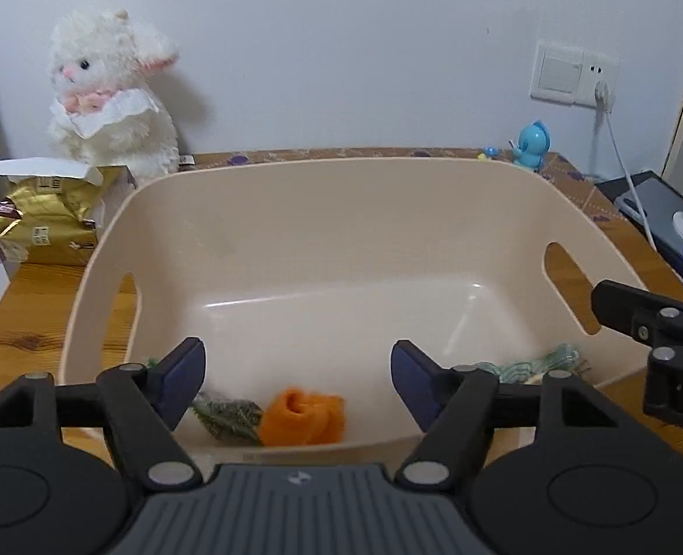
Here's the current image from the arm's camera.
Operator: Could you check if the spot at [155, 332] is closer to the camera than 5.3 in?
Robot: nope
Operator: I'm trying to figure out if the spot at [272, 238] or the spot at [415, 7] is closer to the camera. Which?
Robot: the spot at [272, 238]
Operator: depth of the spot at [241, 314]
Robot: 13.2 in
